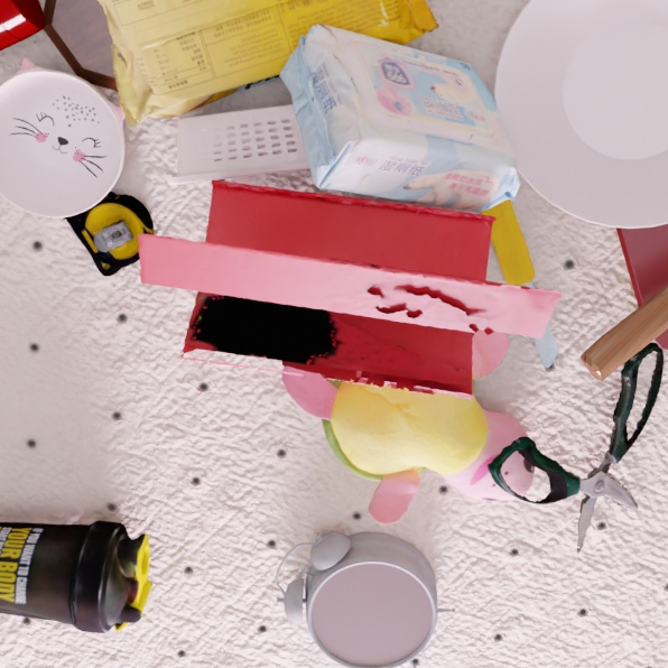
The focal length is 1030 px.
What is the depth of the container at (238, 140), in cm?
80.2
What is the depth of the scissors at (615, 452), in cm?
87.3
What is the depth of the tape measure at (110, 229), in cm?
84.4
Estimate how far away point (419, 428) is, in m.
0.817
